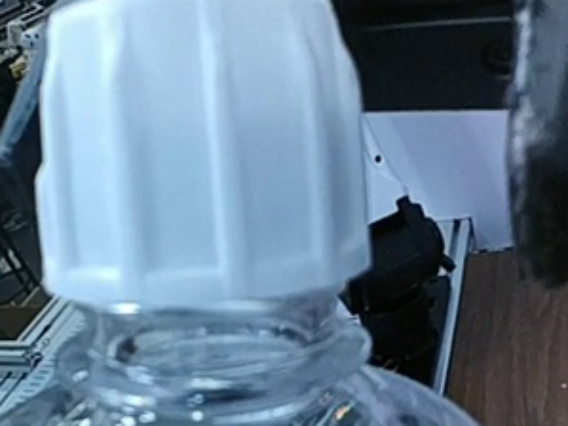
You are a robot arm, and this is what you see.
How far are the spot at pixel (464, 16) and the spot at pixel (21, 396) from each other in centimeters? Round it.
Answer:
72 cm
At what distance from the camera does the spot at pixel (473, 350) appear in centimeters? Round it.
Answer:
55 cm
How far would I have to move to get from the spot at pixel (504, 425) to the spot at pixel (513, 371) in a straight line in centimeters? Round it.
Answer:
6 cm
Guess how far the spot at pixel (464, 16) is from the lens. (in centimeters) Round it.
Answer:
11 cm
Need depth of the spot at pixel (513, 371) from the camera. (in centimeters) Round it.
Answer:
51 cm
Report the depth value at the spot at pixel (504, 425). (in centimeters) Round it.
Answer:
46 cm
